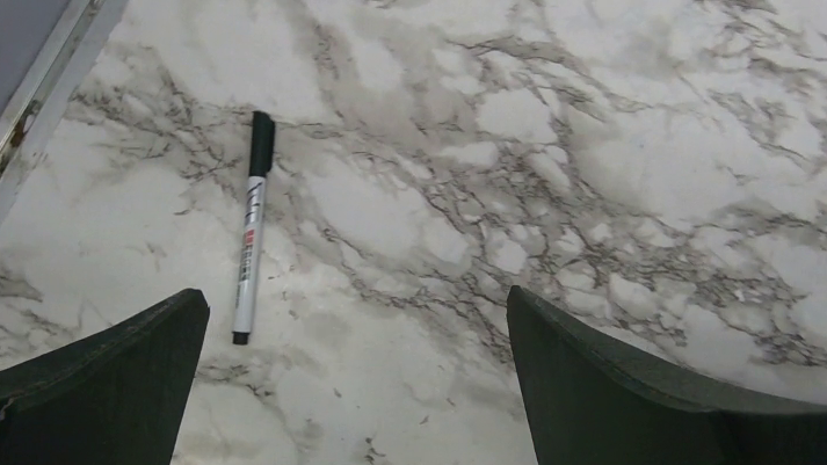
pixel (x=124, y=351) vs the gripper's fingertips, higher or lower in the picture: lower
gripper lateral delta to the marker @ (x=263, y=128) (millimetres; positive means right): -62
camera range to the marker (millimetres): 309
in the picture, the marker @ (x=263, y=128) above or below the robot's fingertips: above
